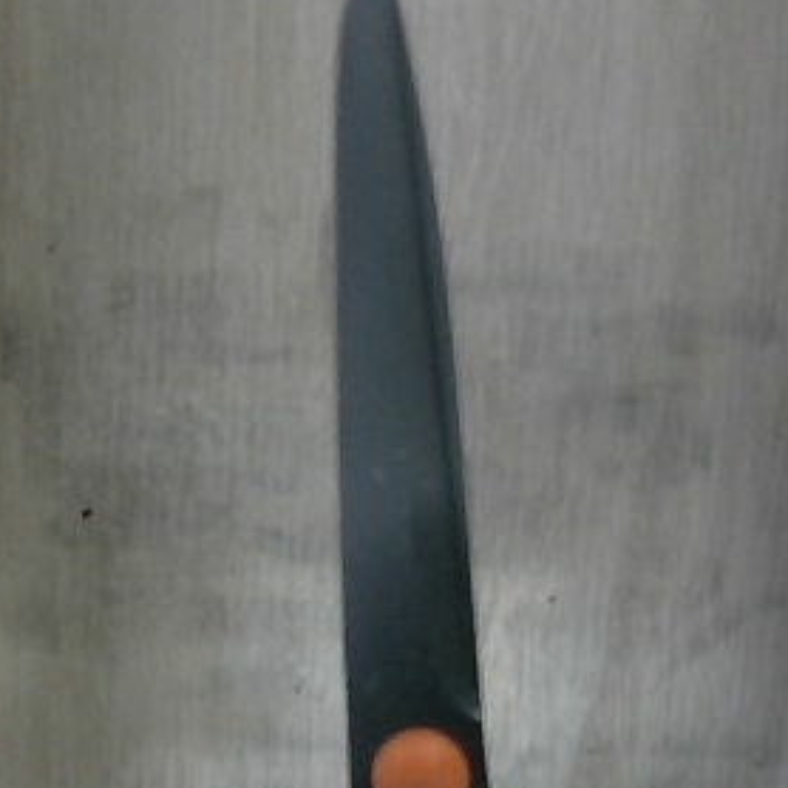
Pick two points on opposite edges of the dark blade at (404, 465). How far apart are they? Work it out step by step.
Physical span: about 1.2 cm
Edges: (340, 471), (459, 461)
Apparent span = sqrt((459 - 340)^2 + (471 - 461)^2) = 119 px
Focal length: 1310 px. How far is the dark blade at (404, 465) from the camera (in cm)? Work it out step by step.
Distance = focal length * physical span / apparent span = 1310 * 1.2 / 119 = 13.2 cm
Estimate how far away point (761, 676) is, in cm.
20.5
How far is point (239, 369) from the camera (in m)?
0.200
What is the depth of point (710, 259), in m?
0.200
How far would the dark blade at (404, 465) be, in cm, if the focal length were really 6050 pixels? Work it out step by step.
Distance = focal length * physical span / apparent span = 6050 * 1.2 / 119 = 61.0 cm
